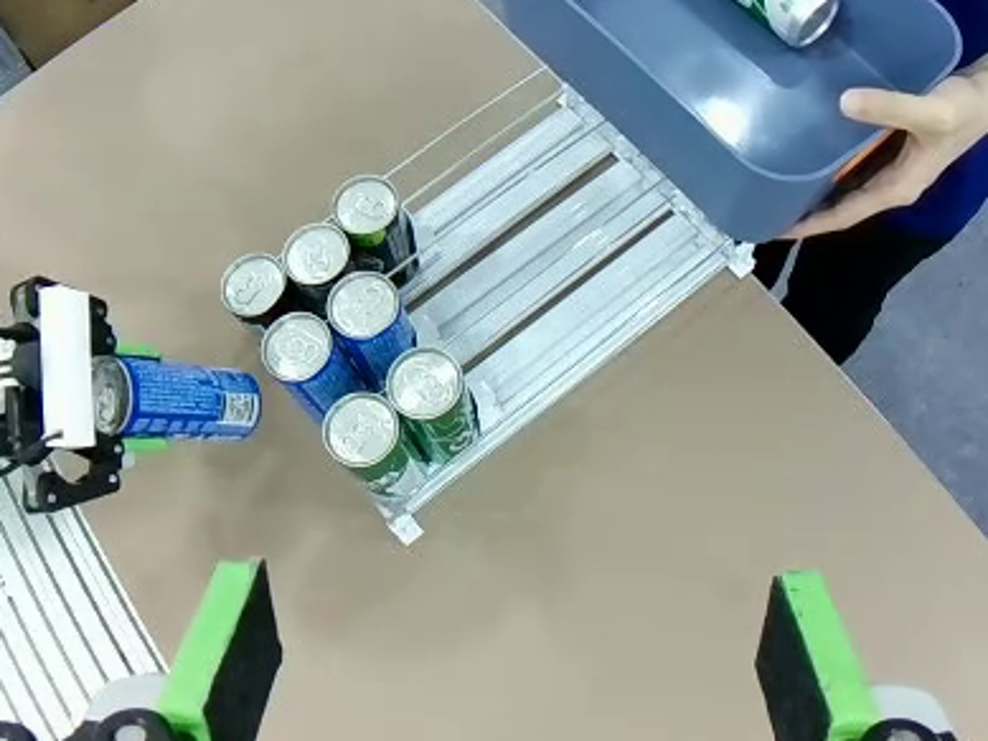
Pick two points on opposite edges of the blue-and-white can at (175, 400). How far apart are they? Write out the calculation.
Actual span ≈ 4.8 cm
Edges: (173, 438), (177, 365)
Span in the image = √((177 − 173)² + (438 − 365)²) = 73 px
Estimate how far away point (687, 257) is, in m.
0.780
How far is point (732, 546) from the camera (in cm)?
69.1
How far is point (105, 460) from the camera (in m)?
0.509
